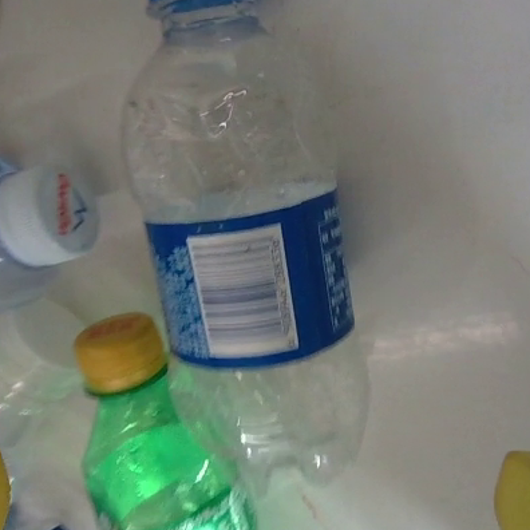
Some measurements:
fingertips to the green yellow-capped bottle located at 167,502	9.6 cm
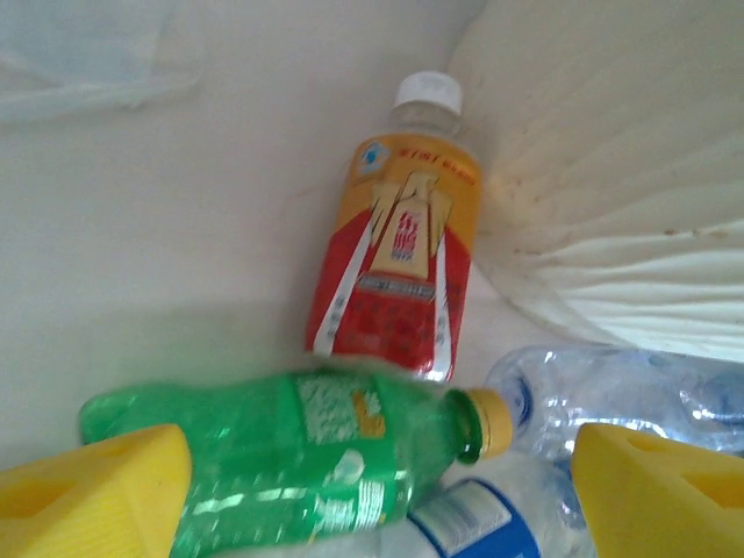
fingertips to the red-orange bottle located at 401,262	8.4 cm
